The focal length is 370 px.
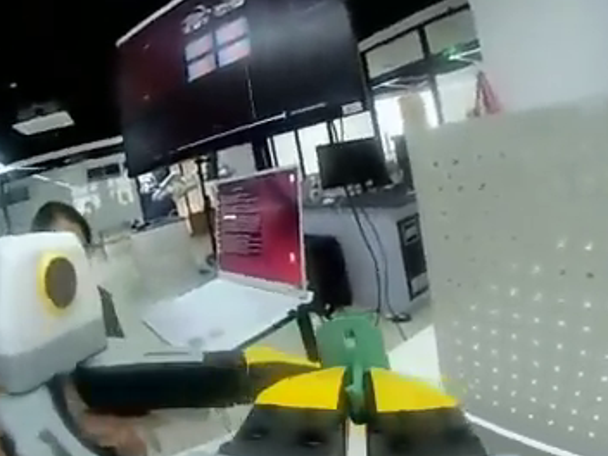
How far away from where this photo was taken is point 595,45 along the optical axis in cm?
168.7

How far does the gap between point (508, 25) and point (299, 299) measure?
2683mm

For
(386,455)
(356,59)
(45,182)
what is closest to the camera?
(386,455)

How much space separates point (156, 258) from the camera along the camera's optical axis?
13.504 ft

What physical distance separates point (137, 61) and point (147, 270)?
371.7 cm

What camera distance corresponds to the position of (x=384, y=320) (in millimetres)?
2631

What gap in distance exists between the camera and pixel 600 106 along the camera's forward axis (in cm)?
18.8

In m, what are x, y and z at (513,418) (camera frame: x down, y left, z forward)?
(0.231, -0.233, 0.334)

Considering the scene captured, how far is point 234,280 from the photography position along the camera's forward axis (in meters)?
0.87

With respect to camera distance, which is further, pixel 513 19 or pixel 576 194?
pixel 513 19

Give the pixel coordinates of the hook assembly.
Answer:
[349, 353]

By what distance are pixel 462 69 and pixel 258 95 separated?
3654 mm

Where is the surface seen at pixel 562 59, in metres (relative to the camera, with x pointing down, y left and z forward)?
(-1.181, -1.805, 1.912)

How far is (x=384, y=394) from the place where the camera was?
0.09m

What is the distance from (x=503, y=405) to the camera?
13.54 inches

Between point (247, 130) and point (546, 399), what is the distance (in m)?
0.60

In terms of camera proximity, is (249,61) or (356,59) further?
(249,61)

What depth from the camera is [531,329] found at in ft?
0.96
